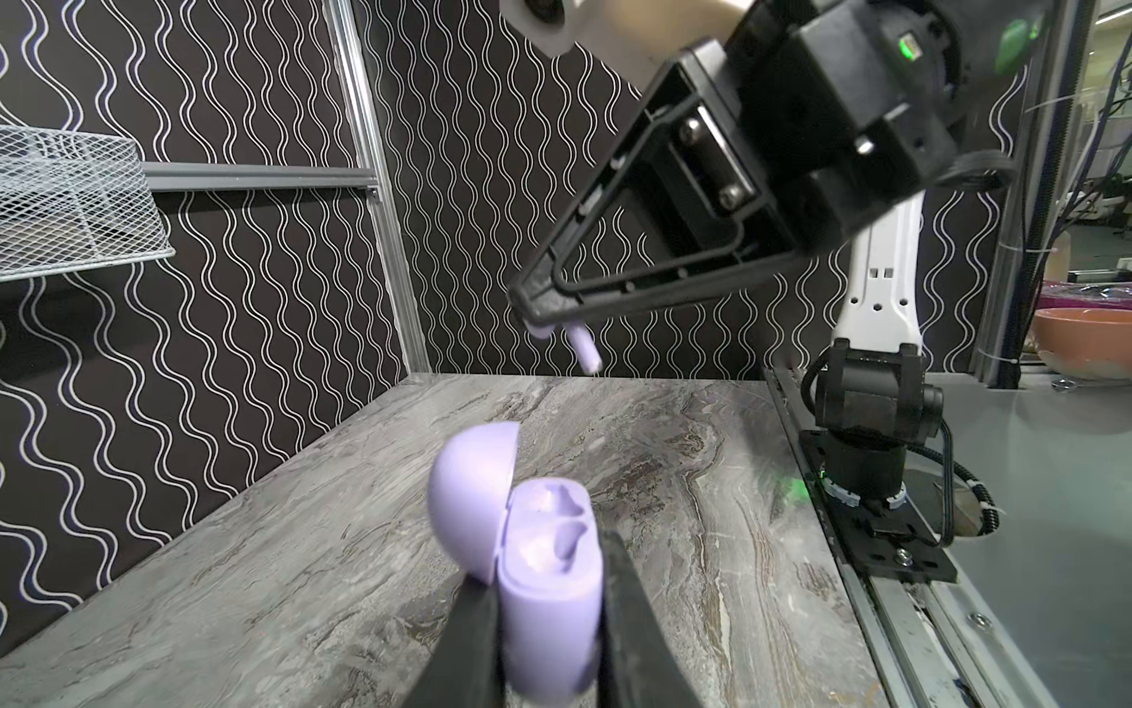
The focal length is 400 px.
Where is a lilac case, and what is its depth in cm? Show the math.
Location: (525, 539)
Edge pixels: (485, 582), (595, 526)
Size in pixels = √((595 − 485)² + (582 − 526)²) = 123 px
Physical size ≈ 2.1 cm
Distance = focal length × physical size / size in pixels = 400 × 2.1 / 123 = 6.8 cm
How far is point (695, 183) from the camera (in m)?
0.119
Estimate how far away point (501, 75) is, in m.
0.686
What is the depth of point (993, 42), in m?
0.127
